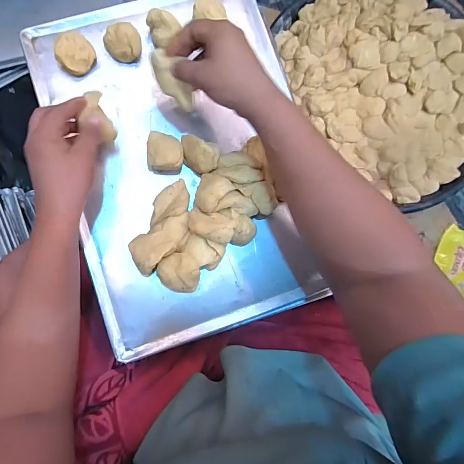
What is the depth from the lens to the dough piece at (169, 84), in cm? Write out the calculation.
Edges: (162, 49), (183, 109)
Physical span across the view ≈ 7.4 cm
Apparent span = √((183 − 162)² + (109 − 49)²) = 64 px
Focal length ≈ 320 px
Distance from the camera = focal length × physical span / apparent span = 320 × 7.4 / 64 = 37.0 cm
